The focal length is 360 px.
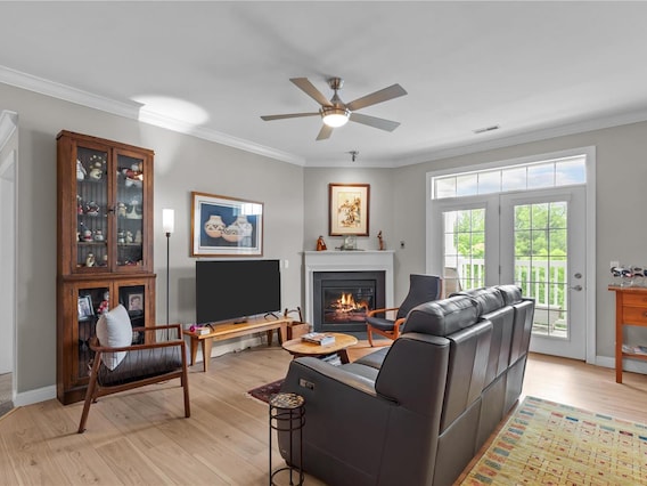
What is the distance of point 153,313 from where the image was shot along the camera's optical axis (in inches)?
138

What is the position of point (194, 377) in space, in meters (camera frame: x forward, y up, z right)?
(3.66, -1.40, -1.35)

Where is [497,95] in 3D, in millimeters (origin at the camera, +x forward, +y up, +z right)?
(3457, 1394, 1635)

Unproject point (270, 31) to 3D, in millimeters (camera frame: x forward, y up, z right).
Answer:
(2371, 1411, -358)

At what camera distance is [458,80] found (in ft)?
10.3

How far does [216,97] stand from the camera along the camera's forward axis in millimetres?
3384

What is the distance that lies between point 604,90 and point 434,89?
158 centimetres

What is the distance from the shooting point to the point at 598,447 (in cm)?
246

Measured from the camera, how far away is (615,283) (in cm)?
409

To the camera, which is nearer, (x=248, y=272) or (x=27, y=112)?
(x=27, y=112)

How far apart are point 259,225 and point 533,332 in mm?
3859

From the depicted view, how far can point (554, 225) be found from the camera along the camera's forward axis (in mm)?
4518

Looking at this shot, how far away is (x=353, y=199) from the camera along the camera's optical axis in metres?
5.77

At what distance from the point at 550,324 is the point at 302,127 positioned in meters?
3.90

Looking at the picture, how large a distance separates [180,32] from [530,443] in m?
3.65

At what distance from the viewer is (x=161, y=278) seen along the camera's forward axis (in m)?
3.87

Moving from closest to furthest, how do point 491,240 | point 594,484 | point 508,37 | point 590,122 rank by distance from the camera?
point 594,484 → point 508,37 → point 590,122 → point 491,240

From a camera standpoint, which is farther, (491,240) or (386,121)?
(491,240)

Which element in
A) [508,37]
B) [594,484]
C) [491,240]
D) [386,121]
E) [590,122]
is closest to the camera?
[594,484]

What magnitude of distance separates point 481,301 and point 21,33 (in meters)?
3.51

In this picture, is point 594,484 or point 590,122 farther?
point 590,122

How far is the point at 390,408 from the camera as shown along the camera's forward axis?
170 centimetres

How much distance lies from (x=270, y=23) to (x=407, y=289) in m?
4.36
